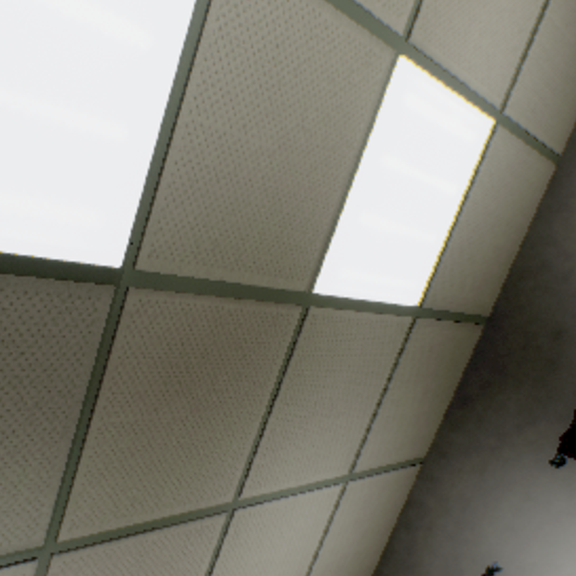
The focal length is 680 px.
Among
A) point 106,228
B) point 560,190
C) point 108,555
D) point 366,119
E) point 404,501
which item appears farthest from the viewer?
point 404,501

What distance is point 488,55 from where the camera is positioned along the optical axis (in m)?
3.24

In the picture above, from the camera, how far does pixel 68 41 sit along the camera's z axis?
5.39 feet

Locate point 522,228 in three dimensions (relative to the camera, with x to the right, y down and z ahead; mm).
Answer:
(1342, -320, 4310)

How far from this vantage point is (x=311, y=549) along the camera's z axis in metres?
3.78

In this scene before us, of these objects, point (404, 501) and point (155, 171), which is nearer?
point (155, 171)

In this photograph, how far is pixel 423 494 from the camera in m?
4.58

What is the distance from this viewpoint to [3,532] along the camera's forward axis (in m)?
1.98

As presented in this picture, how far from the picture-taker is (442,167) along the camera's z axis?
329 centimetres

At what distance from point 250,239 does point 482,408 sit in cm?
259

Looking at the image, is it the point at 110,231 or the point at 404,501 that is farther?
the point at 404,501

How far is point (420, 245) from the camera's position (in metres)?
3.42

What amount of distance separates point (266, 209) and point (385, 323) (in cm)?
122

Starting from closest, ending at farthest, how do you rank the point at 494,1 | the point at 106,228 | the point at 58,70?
the point at 58,70
the point at 106,228
the point at 494,1

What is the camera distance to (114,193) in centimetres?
190

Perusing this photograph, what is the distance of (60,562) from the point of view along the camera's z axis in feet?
7.29

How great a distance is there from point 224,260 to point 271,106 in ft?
1.70

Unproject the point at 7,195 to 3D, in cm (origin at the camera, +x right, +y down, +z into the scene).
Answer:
(-71, -23, 164)

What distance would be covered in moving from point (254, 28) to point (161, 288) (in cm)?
83

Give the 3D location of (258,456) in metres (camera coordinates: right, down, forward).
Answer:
(-0.15, 0.77, 2.98)

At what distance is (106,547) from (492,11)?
8.85ft

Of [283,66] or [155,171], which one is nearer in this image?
[155,171]

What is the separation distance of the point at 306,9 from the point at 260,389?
141 cm
